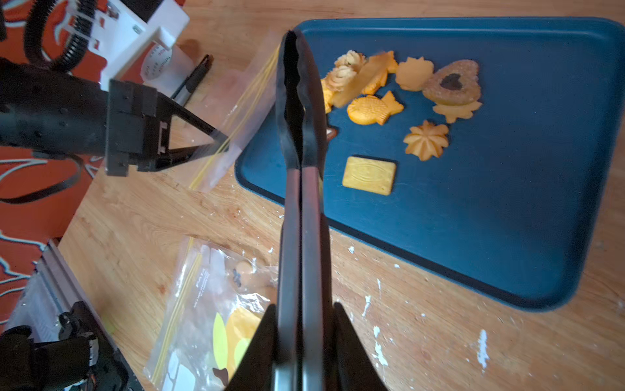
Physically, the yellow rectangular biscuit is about fifty-eight millimetres in length.
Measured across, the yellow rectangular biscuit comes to thirty-six millimetres.
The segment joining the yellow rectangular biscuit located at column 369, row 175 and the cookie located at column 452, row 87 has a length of one hundred eighteen millimetres.
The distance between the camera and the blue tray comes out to two hundred fifteen millimetres.
